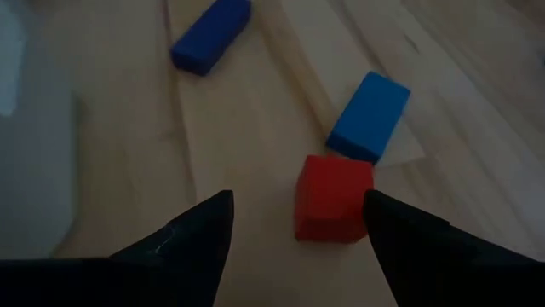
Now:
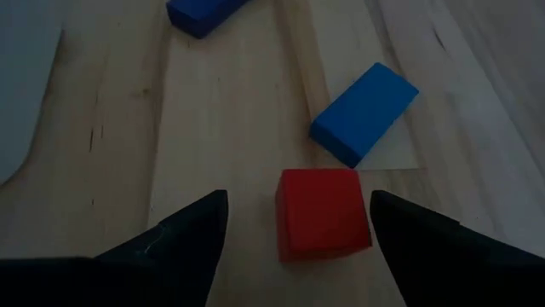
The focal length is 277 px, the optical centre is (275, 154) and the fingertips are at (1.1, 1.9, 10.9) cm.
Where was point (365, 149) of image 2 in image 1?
[381, 149]
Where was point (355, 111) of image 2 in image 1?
[364, 117]
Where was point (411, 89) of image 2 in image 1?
[403, 89]
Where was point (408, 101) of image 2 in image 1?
[404, 101]
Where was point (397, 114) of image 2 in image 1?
[398, 114]
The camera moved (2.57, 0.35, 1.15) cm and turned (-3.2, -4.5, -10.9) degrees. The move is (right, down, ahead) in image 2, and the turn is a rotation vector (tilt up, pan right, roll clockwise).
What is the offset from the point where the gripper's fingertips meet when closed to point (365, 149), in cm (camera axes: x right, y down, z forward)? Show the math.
Match in image 1: (381, 149)
Lens distortion: small
With the camera's turn undone = (381, 149) rotated by (3.2, 4.5, 10.9) degrees = (407, 156)
Parallax in x = 407 - 365 = 42 px
Pixels from centre = 407 - 275 = 132 px
Depth = (focal length · move right - pixels from centre · move ahead) / parallax = (277 · 2.57 - 132 · 1.15) / 42 = (711.89 - 151.8) / 42 = 560.09 / 42 = 13.3 cm
Right of the camera = (x - centre x) · depth / focal length = (365 - 275) · 13.3 / 277 = 4.3 cm
Down from the camera = (y - centre y) · depth / focal length = (149 - 154) · 13.3 / 277 = -0.2 cm
From the fingertips = (right, down, depth) - fingertips = (4.3, -0.2, 13.3) - (1.1, 1.9, 10.9) = (3.2, -2.1, 2.4) cm
Between the fingers? no
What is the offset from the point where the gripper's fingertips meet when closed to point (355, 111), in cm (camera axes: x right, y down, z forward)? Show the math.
Match in image 1: (364, 117)
Lens distortion: small
With the camera's turn undone = (364, 117) rotated by (3.2, 4.5, 10.9) degrees = (397, 120)
Parallax in x = 397 - 355 = 42 px
Pixels from centre = 397 - 275 = 122 px
Depth = (focal length · move right - pixels from centre · move ahead) / parallax = (277 · 2.57 - 122 · 1.15) / 42 = (711.89 - 140.3) / 42 = 571.59 / 42 = 13.6 cm
Right of the camera = (x - centre x) · depth / focal length = (355 - 275) · 13.6 / 277 = 3.9 cm
Down from the camera = (y - centre y) · depth / focal length = (111 - 154) · 13.6 / 277 = -2.1 cm
From the fingertips = (right, down, depth) - fingertips = (3.9, -2.1, 13.6) - (1.1, 1.9, 10.9) = (2.8, -4.0, 2.7) cm
Between the fingers? no
